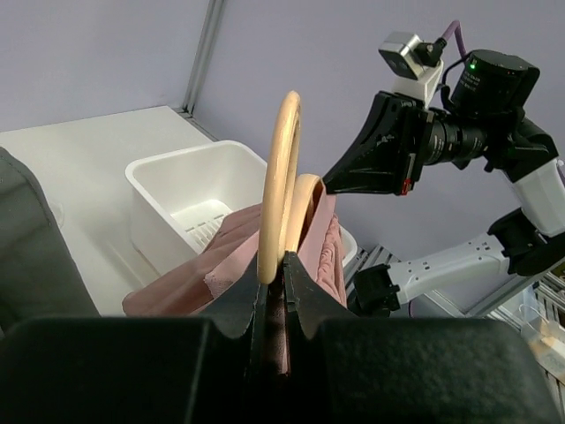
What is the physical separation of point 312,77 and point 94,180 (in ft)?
1.873

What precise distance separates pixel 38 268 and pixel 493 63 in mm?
429

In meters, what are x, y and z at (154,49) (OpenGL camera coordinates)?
(-0.333, 0.424, -0.875)

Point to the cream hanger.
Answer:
(278, 177)

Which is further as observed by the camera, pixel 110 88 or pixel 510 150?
pixel 110 88

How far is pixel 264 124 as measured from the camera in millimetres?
1007

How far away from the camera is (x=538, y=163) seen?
409 millimetres

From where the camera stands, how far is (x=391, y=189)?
0.384 m

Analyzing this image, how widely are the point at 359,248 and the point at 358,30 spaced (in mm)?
546

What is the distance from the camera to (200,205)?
749 mm

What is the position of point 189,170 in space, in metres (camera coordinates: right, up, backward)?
(-0.181, 0.085, -0.661)

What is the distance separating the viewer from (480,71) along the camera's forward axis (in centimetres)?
34.2

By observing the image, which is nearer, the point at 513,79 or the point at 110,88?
the point at 513,79

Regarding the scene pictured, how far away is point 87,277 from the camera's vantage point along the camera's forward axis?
0.554 m

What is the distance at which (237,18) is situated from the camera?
925 mm

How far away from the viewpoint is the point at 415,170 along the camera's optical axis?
367 mm

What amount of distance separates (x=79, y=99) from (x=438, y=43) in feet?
2.569

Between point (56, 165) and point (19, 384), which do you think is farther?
point (56, 165)
